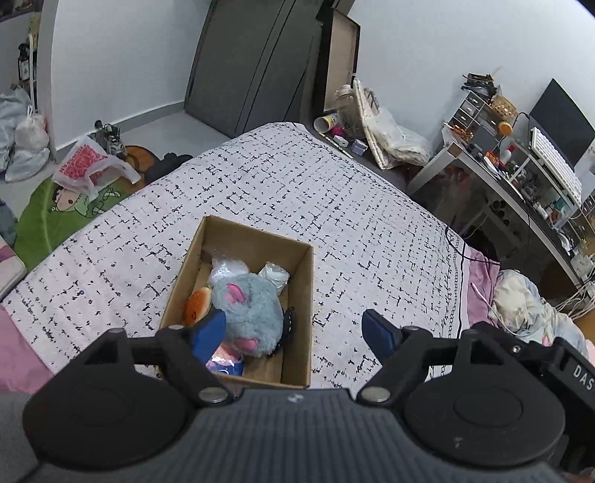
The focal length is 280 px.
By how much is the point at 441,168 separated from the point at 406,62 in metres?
0.557

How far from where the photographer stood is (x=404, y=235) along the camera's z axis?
635mm

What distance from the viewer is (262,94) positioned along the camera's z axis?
128.8 centimetres

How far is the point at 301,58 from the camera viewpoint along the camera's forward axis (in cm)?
109.7

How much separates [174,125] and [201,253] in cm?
138.1

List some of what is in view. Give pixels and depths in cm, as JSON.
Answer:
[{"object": "bundled blanket", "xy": [521, 301], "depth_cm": 55.9}, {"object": "open cardboard box", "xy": [298, 297], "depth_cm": 36.2}, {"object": "cluttered desk", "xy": [521, 156], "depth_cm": 78.2}, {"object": "pink-blue packet", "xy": [223, 364], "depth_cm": 29.4}, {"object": "orange burger plush", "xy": [195, 307], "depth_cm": 31.5}]

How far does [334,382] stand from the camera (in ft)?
1.138

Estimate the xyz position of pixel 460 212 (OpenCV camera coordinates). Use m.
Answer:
(0.694, -0.151, 1.013)

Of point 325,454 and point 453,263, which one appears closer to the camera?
point 325,454

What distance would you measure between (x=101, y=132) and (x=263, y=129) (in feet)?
2.899

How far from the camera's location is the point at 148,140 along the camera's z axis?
4.057ft

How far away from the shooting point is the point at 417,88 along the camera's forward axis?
0.956 metres

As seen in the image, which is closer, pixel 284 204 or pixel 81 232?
pixel 81 232

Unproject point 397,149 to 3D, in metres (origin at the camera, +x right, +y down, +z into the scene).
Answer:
(0.365, -0.349, 0.895)

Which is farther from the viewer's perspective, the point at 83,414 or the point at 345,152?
the point at 345,152

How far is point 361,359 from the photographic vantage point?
38.2cm

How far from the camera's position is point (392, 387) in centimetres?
6.3

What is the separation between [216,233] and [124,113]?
130.9 cm
